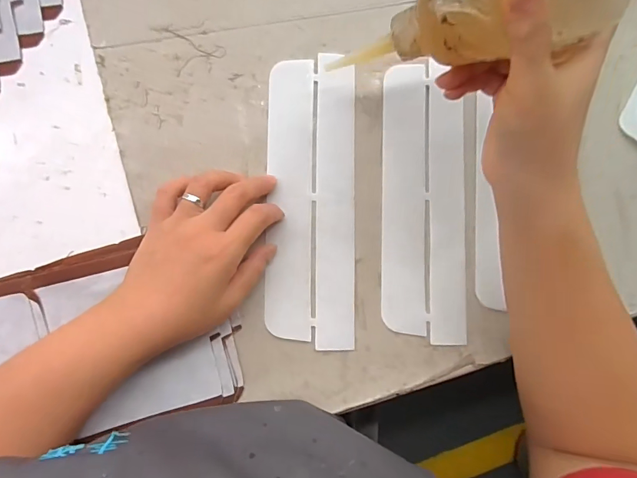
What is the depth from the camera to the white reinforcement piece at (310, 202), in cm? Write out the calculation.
Edges: (317, 55), (316, 350)
Physical size across the view ~ 22.9 cm
Size in pixels = sqrt((317 - 316)**2 + (350 - 55)**2) = 295 px
Focal length ~ 400 px
Distance from the camera = focal length * physical size / size in pixels = 400 * 22.9 / 295 = 31.1 cm
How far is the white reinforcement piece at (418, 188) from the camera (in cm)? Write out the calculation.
Edges: (423, 64), (423, 335)
Physical size across the view ~ 21.7 cm
Size in pixels = 335 - 64 = 271 px
Distance from the camera = focal length * physical size / size in pixels = 400 * 21.7 / 271 = 32.0 cm
